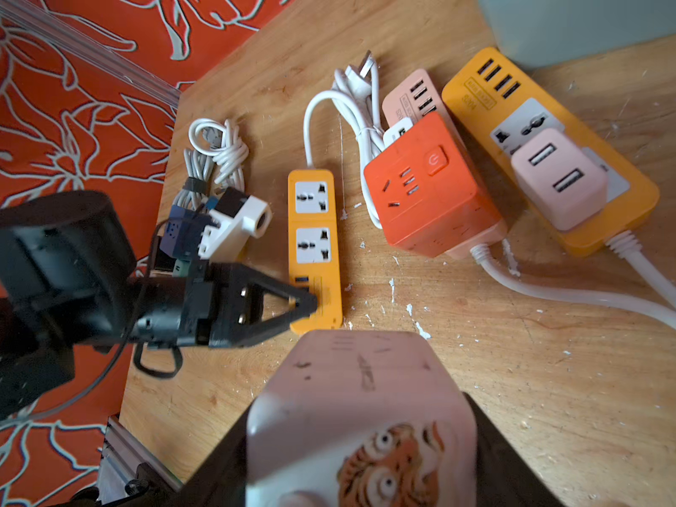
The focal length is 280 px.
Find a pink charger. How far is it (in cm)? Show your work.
Pixel: (557, 180)
Edges: (530, 139), (591, 216)
Size in pixels = sqrt((591 - 530)^2 + (216 - 139)^2) = 98 px
Real size: about 4.8 cm
Depth = focal length * real size / size in pixels = 280 * 4.8 / 98 = 13.7 cm
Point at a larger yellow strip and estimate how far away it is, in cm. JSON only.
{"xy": [614, 206], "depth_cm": 15.9}
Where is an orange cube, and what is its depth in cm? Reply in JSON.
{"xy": [429, 188], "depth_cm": 16.3}
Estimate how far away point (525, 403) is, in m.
0.192
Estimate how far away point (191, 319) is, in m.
0.239
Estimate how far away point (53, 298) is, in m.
0.213
